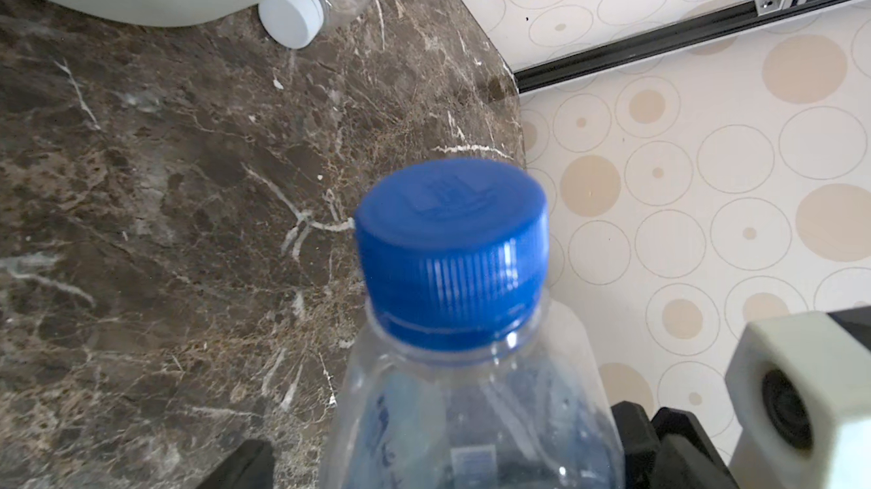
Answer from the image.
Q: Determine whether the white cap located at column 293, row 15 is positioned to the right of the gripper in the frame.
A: No
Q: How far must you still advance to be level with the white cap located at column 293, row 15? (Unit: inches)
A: 8.0 in
